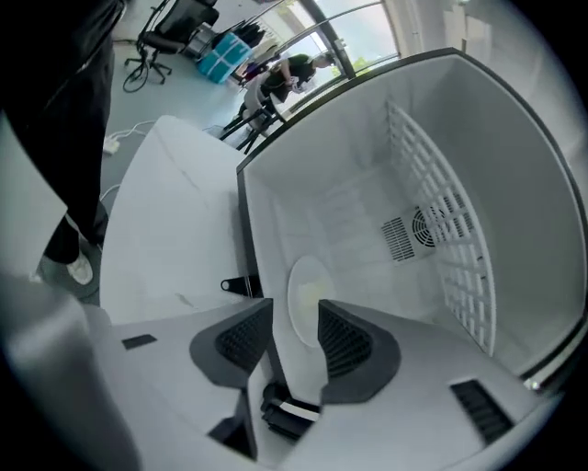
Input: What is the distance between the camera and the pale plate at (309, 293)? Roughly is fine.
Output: 0.24 metres
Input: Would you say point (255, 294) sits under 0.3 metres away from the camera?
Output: Yep
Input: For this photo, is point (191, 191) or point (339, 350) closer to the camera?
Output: Point (339, 350)
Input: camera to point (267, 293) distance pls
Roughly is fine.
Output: 0.18 metres
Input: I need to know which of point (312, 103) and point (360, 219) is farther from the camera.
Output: Point (360, 219)
